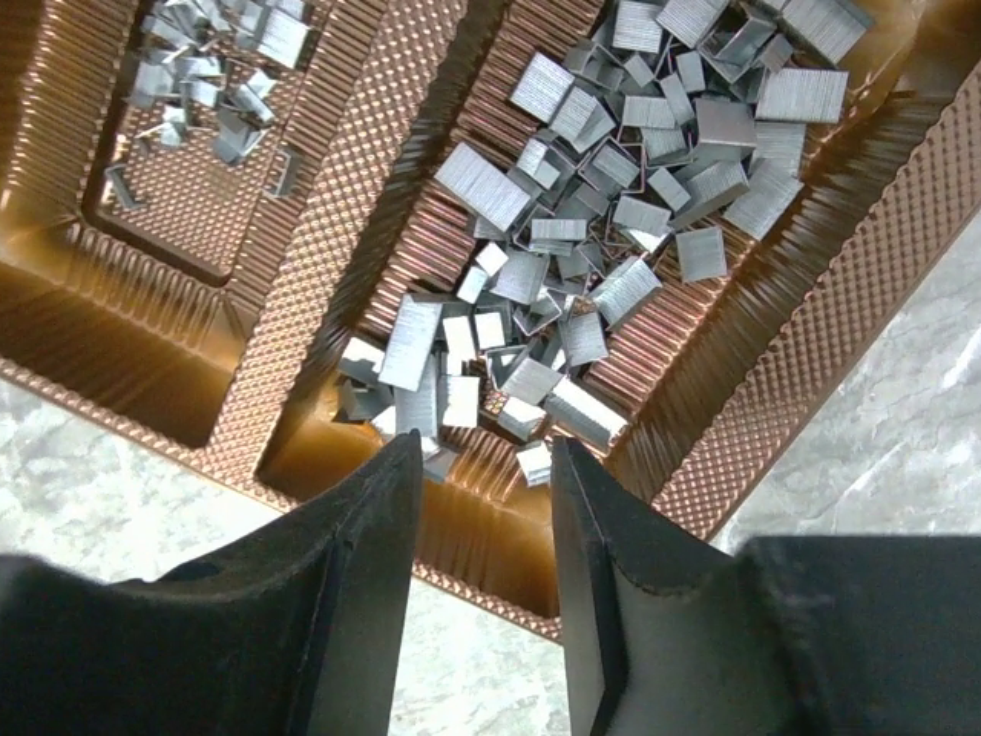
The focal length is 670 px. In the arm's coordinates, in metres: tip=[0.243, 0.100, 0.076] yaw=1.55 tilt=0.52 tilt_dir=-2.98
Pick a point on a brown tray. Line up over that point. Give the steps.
Brown tray: pixel (169, 313)
Where the gripper would land: (515, 359)
Offset right in the image: about -0.109 m
Offset up in the image: about 0.012 m
Image right, in the arm's axes = (cos(yaw), sin(yaw)) = (cos(1.55), sin(1.55)) = (0.021, 1.000)
Image up, in the arm's axes = (-sin(yaw), cos(yaw)) = (-1.000, 0.021)
Move = offset right * image right + offset up * image up = -0.109 * (0.021, 1.000) + 0.012 * (-1.000, 0.021) = (-0.014, -0.109) m
Goal = tip + move = (0.243, 0.100) + (-0.014, -0.109) = (0.229, -0.009) m
Distance to move = sqrt((-0.014)^2 + (-0.109)^2) = 0.110 m
Already lined up (within 0.02 m)? 0.110 >= 0.02, so no
